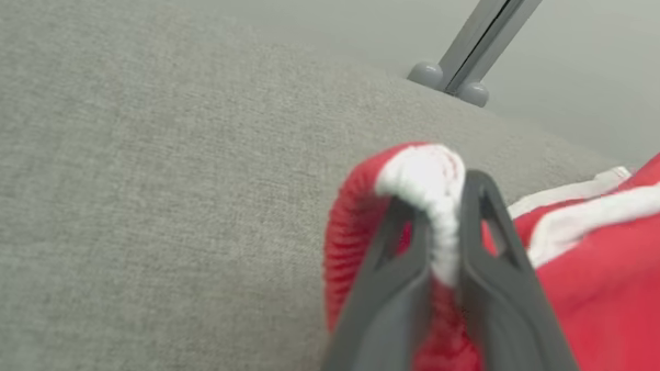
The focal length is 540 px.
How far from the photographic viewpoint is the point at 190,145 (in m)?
0.205

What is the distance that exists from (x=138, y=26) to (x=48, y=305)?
0.134 metres

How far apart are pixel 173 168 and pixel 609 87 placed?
61.5 centimetres

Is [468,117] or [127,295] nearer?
[127,295]

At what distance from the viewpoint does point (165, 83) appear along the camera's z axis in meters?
0.224

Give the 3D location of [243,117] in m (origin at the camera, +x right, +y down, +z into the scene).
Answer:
(-0.033, -0.027, 0.228)

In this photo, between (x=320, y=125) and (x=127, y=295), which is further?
(x=320, y=125)

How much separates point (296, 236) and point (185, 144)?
0.051m

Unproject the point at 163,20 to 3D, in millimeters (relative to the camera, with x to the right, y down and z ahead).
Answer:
(-71, -73, 256)

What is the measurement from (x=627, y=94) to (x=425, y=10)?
0.998 feet

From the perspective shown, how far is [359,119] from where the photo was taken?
26.3cm

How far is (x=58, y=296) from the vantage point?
0.153 meters

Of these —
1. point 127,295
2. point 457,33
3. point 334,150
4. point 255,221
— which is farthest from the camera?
point 457,33

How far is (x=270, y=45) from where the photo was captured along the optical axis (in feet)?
0.917

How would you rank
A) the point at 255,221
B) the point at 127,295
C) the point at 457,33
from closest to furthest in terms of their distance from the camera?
the point at 127,295 < the point at 255,221 < the point at 457,33

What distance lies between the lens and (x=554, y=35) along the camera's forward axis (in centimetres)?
60.0

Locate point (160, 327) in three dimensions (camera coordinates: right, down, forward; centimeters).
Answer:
(-4.3, 3.7, 15.7)

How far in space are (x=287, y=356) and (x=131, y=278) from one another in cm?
4.7

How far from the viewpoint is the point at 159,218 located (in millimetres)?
180

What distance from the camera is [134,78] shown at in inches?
8.66

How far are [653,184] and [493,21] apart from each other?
403 millimetres

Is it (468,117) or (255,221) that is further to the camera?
(468,117)

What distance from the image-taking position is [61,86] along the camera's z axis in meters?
0.203
